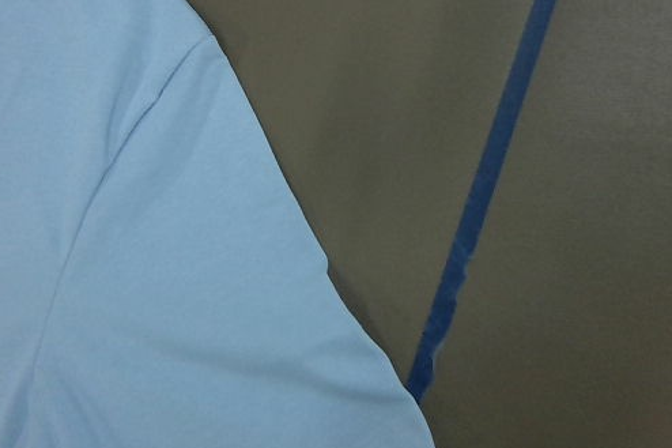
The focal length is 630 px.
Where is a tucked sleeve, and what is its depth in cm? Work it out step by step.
Location: (204, 353)
Edges: (26, 409), (320, 248)
Size in the image = √((320 − 26)² + (409 − 248)²) = 335 px
Physical size ≈ 15.8 cm
Depth = focal length × physical size / size in the image = 630 × 15.8 / 335 = 29.7 cm
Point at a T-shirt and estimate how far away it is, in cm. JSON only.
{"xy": [144, 322], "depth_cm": 29.7}
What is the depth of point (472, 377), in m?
0.265
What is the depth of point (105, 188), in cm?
31.7
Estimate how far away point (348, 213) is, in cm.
29.2
